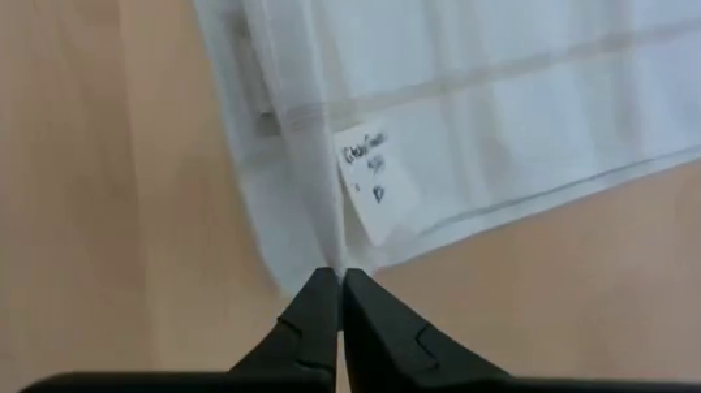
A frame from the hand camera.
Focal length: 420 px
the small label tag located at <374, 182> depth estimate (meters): 0.159
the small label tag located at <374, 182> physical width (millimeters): 25
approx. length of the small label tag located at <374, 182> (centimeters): 4.2
